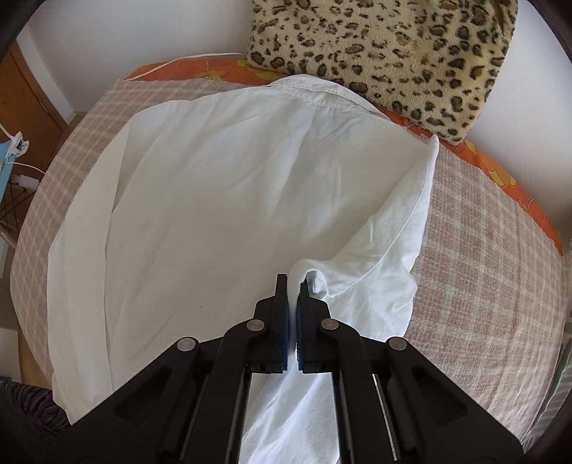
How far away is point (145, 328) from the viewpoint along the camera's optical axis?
158 mm

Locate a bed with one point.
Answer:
(482,250)

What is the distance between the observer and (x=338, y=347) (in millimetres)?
63

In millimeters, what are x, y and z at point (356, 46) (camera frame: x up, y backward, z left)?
(247, -214, -96)

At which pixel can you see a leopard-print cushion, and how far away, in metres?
(386, 53), 0.207 metres

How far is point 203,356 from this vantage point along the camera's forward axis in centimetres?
6.1

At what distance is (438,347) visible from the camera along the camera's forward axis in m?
0.138

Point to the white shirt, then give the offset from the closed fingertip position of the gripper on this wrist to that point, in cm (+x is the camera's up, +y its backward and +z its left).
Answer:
(214, 196), offset (6.7, -8.3, 7.4)

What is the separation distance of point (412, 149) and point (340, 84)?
0.457 feet

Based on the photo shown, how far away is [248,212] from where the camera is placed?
0.204m

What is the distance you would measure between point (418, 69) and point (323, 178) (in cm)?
22.3

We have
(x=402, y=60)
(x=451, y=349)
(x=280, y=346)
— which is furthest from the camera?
(x=402, y=60)

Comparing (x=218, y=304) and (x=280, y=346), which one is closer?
(x=280, y=346)

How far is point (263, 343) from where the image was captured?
70 mm

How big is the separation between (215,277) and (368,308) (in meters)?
0.125

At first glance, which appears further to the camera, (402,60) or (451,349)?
(402,60)

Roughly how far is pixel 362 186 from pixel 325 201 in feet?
0.141

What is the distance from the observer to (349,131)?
0.764ft

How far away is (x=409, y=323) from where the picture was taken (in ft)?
0.496

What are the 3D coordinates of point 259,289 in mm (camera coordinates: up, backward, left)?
(-50, -171, 22)
